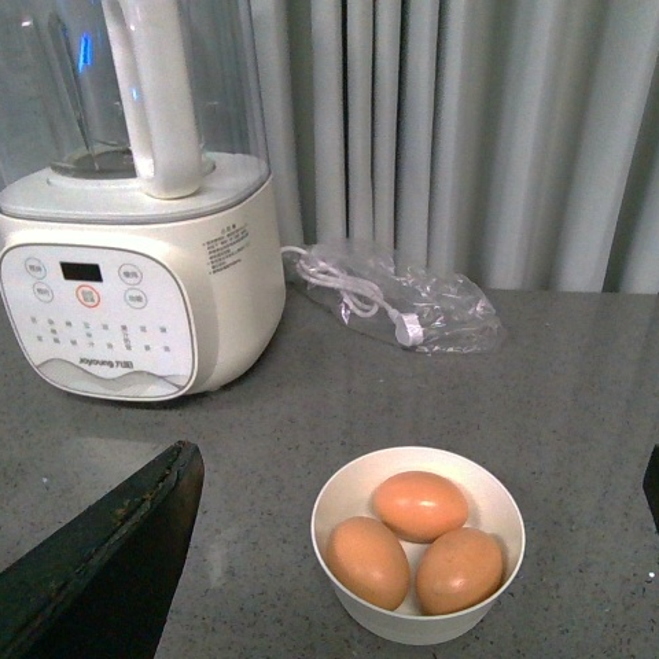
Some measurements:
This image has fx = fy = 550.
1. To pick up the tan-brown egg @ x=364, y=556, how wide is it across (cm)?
around 4.9 cm
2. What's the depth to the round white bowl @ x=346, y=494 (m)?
around 0.337 m
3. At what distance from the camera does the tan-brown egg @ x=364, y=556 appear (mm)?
around 288 mm
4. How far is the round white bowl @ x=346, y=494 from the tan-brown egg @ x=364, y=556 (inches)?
around 2.1 in
